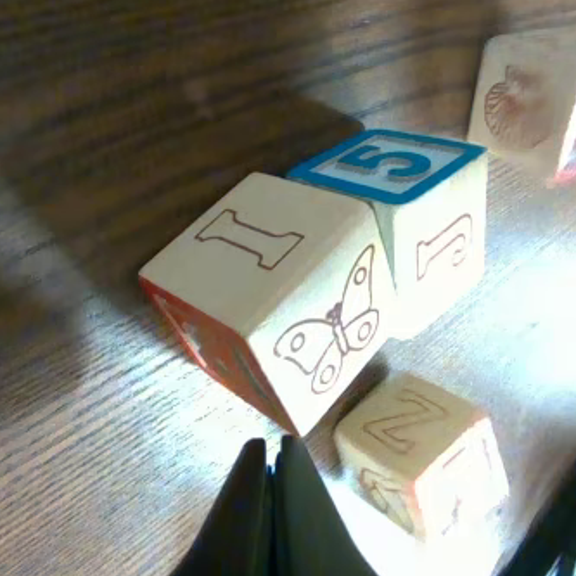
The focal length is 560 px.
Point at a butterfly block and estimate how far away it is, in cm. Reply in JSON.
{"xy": [267, 284], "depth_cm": 8.6}
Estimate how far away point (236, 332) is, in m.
0.082
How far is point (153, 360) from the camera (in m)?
0.107
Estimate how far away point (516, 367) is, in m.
0.253
